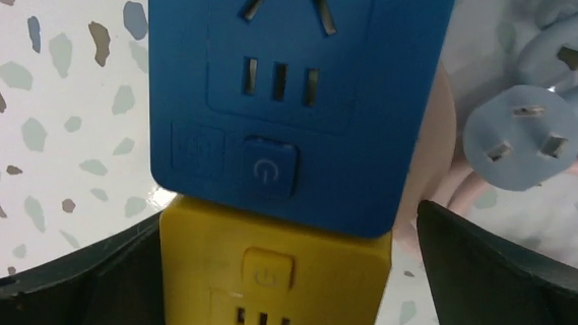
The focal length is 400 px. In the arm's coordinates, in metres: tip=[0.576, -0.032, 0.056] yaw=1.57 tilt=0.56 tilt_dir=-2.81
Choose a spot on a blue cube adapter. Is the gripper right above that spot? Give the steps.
Blue cube adapter: at (295, 43)
Going straight down, the gripper lands at: (305, 211)
Gap right in the image: about 0.011 m (measured parallel to the ground, though from here the point appears left of the landing spot)
Gap up in the image: about 0.063 m
Image right, in the arm's axes = (cos(yaw), sin(yaw)) = (cos(1.57), sin(1.57)) = (0.001, 1.000)
Image up, in the arm's axes = (-sin(yaw), cos(yaw)) = (-1.000, 0.001)
Move = gap right * image right + gap up * image up = 0.011 * (0.001, 1.000) + 0.063 * (-1.000, 0.001) = (-0.063, 0.011) m
New position = tip + move = (0.576, -0.032) + (-0.063, 0.011) = (0.513, -0.021) m
Distance to move = sqrt((-0.063)^2 + 0.011^2) = 0.064 m
Lined up (within 0.02 m)? 0.064 >= 0.02, so no
